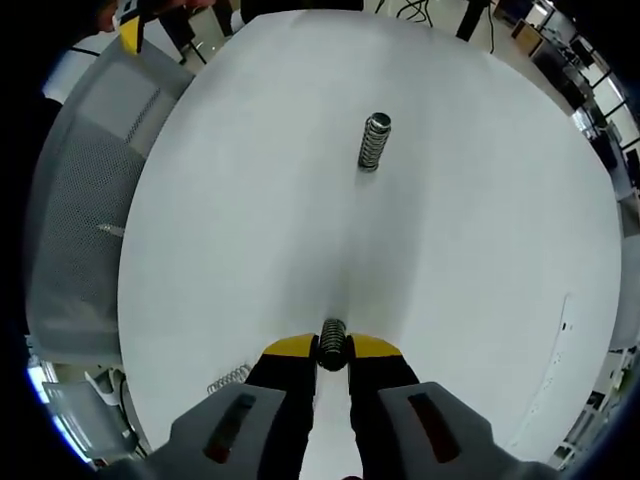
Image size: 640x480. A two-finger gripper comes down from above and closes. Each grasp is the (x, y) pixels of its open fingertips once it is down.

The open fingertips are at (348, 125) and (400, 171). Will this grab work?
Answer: Yes

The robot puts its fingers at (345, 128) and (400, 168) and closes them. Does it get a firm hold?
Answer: Yes

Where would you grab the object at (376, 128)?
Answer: [[346, 139], [398, 155]]

